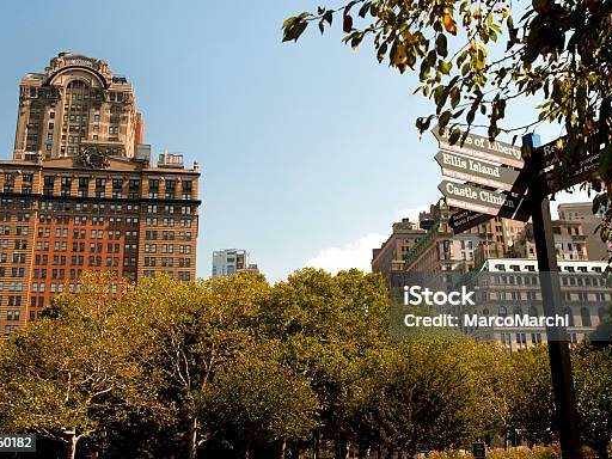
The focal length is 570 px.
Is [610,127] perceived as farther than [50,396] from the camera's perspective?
No

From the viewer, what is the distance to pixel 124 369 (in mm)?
29825

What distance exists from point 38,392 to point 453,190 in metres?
27.5

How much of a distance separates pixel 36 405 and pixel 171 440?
45.4ft

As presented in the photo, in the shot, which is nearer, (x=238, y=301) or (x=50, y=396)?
(x=50, y=396)

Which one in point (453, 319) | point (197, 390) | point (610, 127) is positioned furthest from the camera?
point (197, 390)

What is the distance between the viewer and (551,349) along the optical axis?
582cm

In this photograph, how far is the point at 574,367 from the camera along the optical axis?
3049cm

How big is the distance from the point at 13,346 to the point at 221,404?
14547mm

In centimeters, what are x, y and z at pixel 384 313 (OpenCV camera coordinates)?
(594, 639, 4315)

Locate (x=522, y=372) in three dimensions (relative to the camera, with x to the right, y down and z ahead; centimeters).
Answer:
(1654, 1089, 4309)

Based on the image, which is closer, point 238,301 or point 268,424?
point 268,424

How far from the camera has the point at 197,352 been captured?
1414 inches

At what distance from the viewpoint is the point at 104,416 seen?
3547cm

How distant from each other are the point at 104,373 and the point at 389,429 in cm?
1502

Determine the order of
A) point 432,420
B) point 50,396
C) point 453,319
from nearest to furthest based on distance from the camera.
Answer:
point 453,319 < point 432,420 < point 50,396

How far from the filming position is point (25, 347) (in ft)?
112

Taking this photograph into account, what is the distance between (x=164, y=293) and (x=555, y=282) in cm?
3520

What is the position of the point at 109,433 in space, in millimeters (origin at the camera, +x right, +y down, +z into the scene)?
(-13152, 13647, 38715)

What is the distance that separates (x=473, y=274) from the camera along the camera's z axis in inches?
314

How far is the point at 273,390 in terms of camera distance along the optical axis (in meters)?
31.2

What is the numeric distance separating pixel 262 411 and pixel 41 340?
1226 centimetres

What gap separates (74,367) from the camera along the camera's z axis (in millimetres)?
29400
